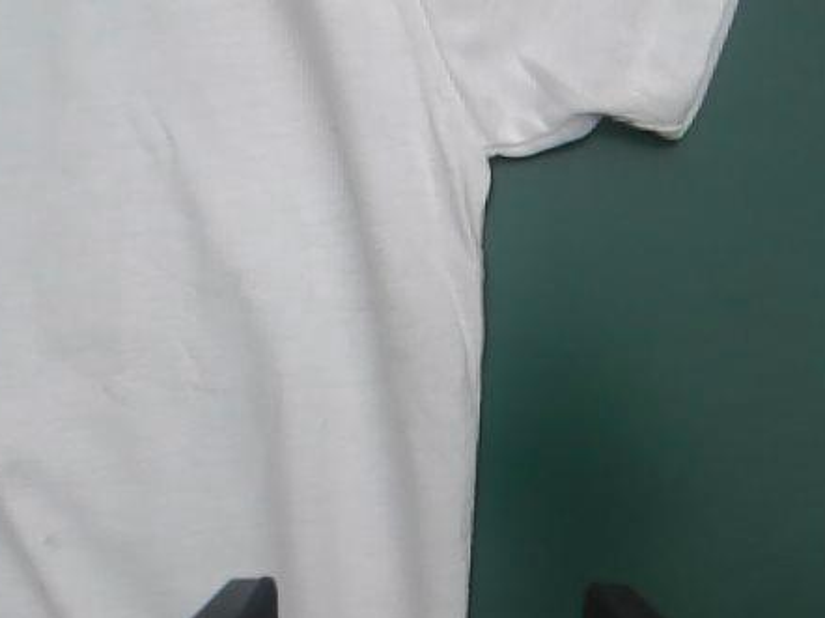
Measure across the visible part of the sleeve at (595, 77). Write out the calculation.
Real span ≈ 7.4 cm
Edges: (452, 77), (710, 77)
Apparent span = 710 - 452 = 258 px
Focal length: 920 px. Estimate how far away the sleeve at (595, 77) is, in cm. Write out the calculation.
Distance from the camera = focal length * real span / apparent span = 920 * 7.4 / 258 = 26.4 cm
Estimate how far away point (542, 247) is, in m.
0.277
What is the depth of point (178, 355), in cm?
28.7
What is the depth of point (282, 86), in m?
0.278
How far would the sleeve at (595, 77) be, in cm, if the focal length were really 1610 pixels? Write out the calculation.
Distance from the camera = focal length * real span / apparent span = 1610 * 7.4 / 258 = 46.2 cm
